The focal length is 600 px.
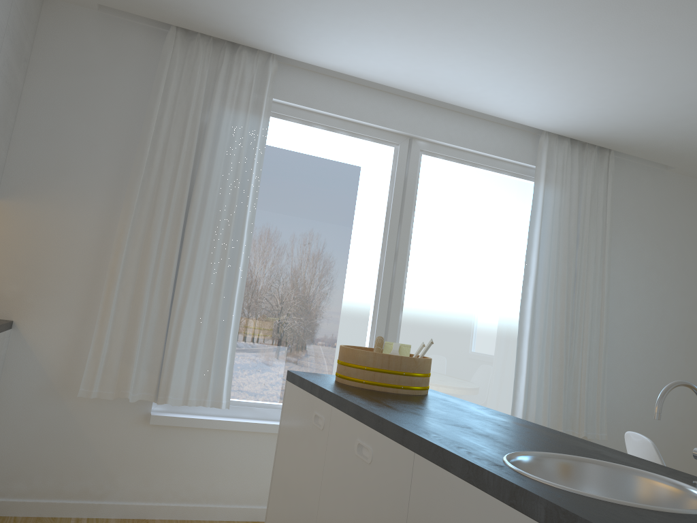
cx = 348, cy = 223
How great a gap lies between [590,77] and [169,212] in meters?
2.47

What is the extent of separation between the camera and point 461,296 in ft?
13.6

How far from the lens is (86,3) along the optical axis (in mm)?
3334

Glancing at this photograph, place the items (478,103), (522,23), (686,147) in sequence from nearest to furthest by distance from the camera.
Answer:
1. (522,23)
2. (478,103)
3. (686,147)

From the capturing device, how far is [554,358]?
4.13 meters

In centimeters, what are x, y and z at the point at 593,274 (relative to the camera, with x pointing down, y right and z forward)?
(37, 177, 435)

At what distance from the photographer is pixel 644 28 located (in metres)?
2.80

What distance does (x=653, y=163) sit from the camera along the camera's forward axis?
4.75 metres

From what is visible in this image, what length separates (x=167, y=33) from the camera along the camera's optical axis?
3460 mm

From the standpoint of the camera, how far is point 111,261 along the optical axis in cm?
324

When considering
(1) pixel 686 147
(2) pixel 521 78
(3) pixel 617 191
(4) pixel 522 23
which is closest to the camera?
(4) pixel 522 23

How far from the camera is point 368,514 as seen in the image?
1.58 metres

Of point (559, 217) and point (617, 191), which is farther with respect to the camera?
point (617, 191)

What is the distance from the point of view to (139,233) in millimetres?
3302

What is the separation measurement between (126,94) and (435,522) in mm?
2915

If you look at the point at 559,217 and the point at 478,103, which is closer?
the point at 478,103

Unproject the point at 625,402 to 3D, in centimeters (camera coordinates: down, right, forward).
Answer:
(132, 203, 443)

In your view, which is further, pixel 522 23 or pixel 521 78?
pixel 521 78

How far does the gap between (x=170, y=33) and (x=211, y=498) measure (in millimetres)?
2638

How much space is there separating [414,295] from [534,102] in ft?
4.81

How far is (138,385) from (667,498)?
2631 millimetres

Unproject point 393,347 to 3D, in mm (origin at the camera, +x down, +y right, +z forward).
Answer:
(532, 194, 2584)

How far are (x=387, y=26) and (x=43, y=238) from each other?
212cm
